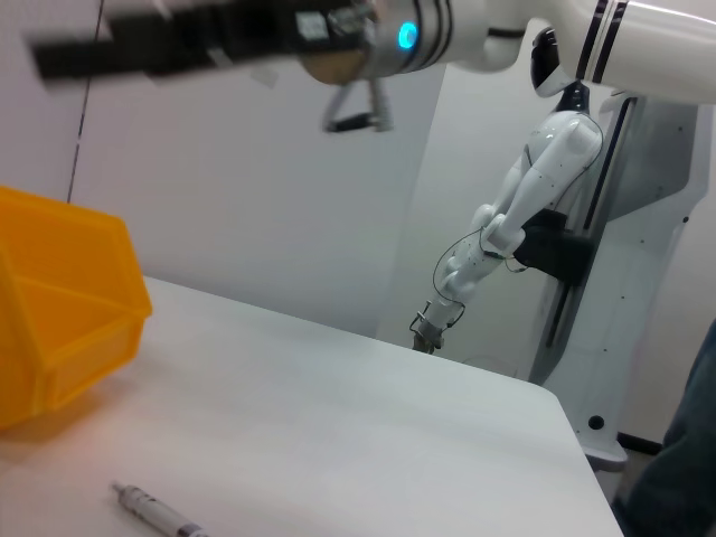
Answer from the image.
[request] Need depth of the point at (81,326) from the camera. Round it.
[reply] 19 inches.
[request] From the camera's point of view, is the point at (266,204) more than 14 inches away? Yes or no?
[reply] Yes.
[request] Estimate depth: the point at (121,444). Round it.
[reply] Depth: 17 inches.
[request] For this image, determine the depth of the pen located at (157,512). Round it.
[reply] Its depth is about 14 inches.
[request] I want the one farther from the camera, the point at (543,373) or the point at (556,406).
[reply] The point at (543,373), I'd say.
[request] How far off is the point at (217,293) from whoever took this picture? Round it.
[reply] Maybe 33 inches.
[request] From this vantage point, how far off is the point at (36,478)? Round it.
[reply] About 14 inches.
